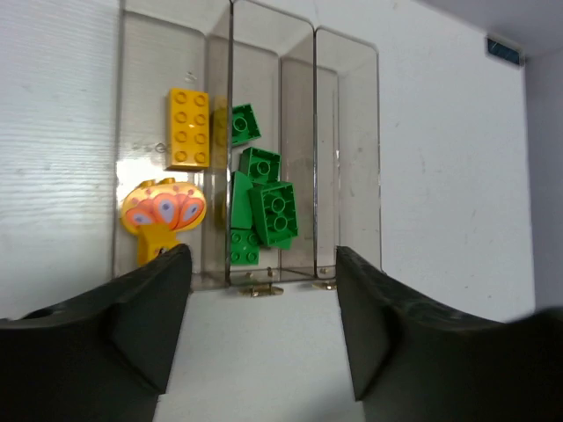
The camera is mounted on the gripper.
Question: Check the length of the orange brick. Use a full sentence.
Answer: Measured along its longest side, the orange brick is about 6.6 centimeters.

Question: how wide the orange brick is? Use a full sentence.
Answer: The orange brick has a width of 3.3 centimeters.

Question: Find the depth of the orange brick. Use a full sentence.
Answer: The camera's distance to the orange brick comes out to 28.3 centimeters.

